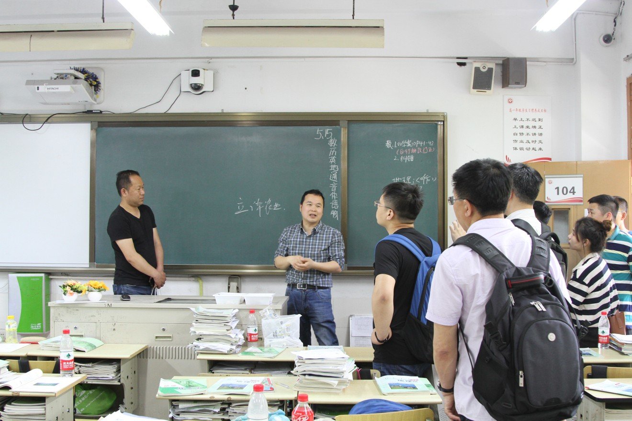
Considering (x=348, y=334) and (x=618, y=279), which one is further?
(x=348, y=334)

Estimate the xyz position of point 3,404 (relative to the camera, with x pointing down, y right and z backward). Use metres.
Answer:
(1.03, -1.66, -2.37)

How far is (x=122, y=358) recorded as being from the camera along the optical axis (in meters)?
2.70

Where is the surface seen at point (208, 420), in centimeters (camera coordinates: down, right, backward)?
(96, -49, -204)

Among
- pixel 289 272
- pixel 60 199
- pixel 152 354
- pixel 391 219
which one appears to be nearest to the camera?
pixel 391 219

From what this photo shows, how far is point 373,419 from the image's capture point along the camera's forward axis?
1.65 m

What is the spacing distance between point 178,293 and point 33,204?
1671 mm

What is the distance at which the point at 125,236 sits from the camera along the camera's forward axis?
3.46m

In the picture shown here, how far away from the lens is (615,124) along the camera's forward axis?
4094mm

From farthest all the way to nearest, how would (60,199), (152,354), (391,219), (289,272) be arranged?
(60,199), (289,272), (152,354), (391,219)

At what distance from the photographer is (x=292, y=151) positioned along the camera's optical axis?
4.17 m

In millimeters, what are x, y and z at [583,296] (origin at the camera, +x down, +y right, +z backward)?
(555, 1731, -2883)

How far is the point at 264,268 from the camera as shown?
413 cm

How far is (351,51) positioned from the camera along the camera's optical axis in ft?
13.7

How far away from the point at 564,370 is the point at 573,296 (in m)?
1.95

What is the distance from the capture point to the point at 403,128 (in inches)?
163

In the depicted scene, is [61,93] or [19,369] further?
[61,93]

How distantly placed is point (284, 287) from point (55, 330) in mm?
1853

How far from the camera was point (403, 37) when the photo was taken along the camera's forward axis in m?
4.18

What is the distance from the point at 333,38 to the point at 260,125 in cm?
121

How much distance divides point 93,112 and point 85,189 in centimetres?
75

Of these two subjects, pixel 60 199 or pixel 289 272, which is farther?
pixel 60 199

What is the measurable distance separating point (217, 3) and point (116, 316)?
2967 mm
